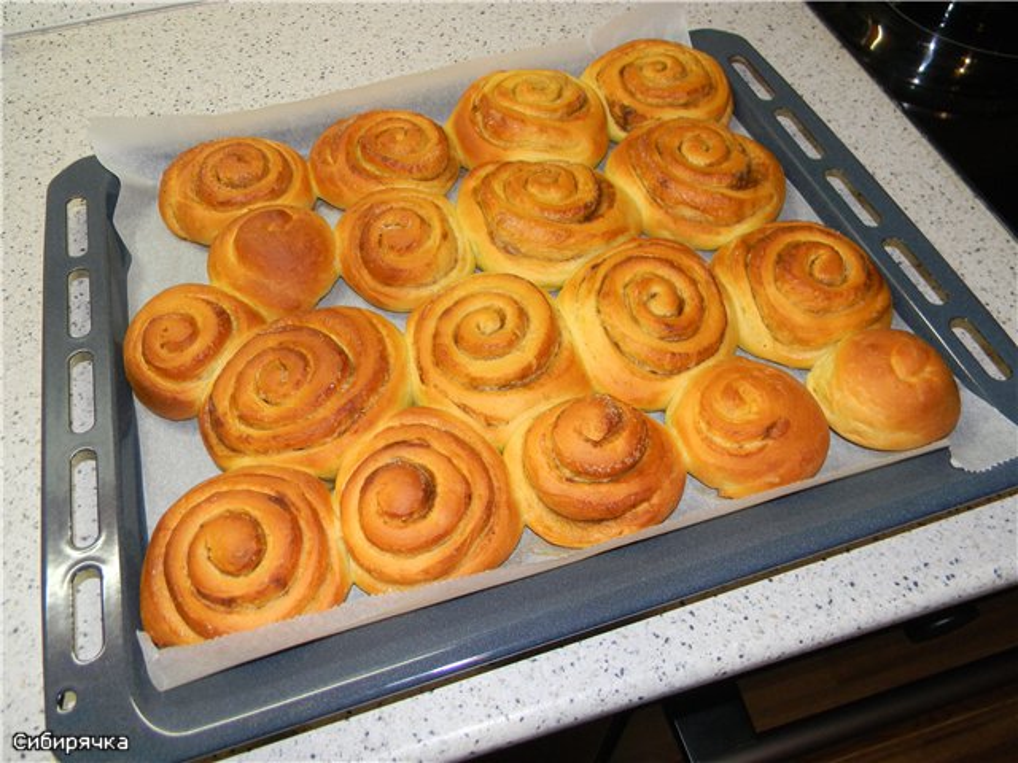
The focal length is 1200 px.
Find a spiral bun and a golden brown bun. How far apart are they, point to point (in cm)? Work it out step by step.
Spiral bun: pixel (242, 557), depth ~ 56.4 cm
Golden brown bun: pixel (306, 390), depth ~ 60.8 cm
Gap across the image ~ 8.1 cm
Depth gap = 60.8 - 56.4 = 4.4 cm
Total distance = sqrt(gap across the image**2 + depth gap**2) = sqrt(8.1**2 + 4.4**2) = 9.2 cm
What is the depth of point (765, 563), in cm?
57.5
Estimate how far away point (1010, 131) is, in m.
0.77
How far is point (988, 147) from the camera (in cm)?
76.6
